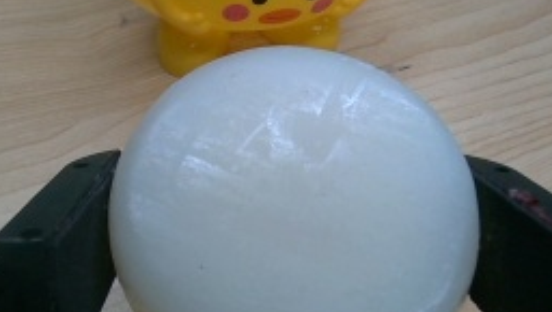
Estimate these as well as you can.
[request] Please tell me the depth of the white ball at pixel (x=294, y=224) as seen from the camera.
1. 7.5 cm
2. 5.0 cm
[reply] 1
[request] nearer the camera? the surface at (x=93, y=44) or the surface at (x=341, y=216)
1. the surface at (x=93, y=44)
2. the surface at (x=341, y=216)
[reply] 2
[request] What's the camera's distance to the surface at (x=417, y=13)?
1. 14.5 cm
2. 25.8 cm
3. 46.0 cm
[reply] 2
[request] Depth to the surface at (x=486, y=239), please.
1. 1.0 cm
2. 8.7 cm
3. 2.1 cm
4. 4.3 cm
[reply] 2
